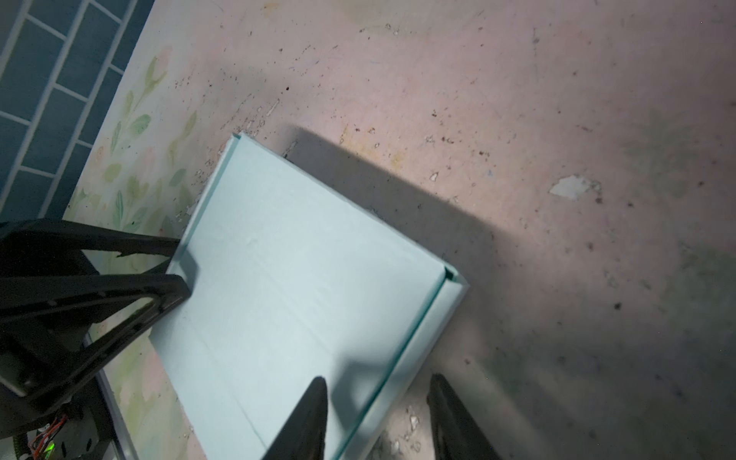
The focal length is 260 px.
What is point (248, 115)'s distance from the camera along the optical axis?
0.23 metres

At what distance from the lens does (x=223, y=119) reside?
0.24 meters

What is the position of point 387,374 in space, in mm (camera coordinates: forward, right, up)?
(93, 5, -45)

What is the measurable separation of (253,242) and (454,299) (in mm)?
102

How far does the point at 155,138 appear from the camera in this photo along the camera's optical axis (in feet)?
0.98

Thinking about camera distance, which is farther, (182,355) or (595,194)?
(182,355)

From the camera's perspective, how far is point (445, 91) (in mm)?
148

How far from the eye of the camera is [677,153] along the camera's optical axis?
10.1 cm

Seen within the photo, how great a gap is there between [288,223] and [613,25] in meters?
0.17

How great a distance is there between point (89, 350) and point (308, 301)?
12.1 centimetres

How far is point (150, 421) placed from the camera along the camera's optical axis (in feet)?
0.71

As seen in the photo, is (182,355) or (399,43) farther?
(399,43)

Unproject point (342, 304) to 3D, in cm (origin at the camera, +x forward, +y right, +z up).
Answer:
(10.5, -1.3, -2.4)

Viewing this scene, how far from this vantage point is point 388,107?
0.16 m

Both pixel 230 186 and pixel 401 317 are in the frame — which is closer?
pixel 401 317

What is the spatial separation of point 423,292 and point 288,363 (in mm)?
67

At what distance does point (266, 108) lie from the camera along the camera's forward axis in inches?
8.59

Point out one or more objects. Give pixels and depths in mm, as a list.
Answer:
- box (298, 286): 117 mm
